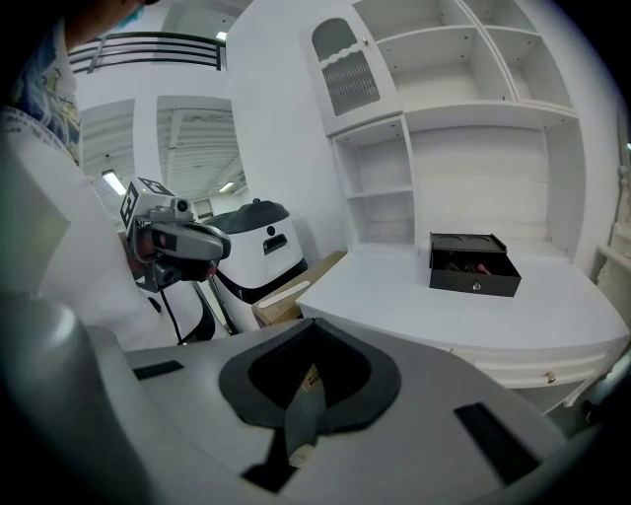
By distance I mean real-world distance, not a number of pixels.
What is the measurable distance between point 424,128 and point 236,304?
124.0 centimetres

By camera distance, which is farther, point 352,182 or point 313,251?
point 313,251

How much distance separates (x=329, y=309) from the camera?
363mm

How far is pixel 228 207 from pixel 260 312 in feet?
20.13

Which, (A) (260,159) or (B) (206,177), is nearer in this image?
(A) (260,159)

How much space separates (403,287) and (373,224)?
0.49 m

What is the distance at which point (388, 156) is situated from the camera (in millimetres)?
604

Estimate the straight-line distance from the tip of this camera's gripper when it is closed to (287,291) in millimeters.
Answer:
542

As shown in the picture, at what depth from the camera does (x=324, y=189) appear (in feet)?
2.93

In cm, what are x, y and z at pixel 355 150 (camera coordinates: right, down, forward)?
(19.8, -50.2, 66.6)

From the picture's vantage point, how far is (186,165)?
2.46 m

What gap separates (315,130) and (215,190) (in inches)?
230.78

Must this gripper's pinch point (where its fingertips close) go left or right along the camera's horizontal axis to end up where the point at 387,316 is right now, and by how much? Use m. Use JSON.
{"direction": "right", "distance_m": 0.166}

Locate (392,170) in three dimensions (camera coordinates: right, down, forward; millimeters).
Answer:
(365, -378, 620)

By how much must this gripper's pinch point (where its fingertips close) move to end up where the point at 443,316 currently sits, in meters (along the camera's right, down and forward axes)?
(0.277, 0.090, 0.139)

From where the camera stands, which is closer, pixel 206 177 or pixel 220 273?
pixel 220 273

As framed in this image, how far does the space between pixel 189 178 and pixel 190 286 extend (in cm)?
451.8

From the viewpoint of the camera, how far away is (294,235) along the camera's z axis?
951 millimetres

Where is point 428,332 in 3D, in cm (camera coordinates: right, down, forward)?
(21.6, 16.3, 22.6)

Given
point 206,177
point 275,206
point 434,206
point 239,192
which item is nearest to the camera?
point 434,206

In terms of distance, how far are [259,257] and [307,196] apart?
53.7 cm

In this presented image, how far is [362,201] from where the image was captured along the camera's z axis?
73.3 cm

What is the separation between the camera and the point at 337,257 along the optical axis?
856 millimetres

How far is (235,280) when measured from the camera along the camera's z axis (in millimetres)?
688

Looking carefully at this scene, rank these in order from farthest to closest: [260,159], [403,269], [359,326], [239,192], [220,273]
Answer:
[239,192] → [260,159] → [220,273] → [403,269] → [359,326]

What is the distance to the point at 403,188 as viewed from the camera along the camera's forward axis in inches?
17.70

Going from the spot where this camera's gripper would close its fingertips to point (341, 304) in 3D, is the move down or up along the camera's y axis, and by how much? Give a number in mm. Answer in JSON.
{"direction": "down", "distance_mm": 91}
